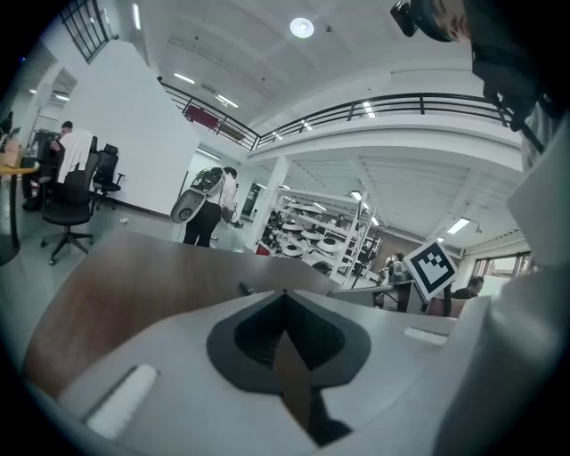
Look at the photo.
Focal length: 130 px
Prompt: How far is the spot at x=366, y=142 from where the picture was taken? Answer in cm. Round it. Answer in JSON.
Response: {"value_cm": 149}

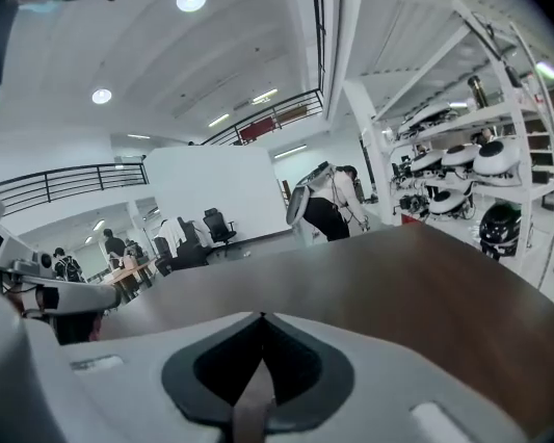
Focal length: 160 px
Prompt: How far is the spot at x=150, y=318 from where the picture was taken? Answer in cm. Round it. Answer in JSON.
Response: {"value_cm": 34}

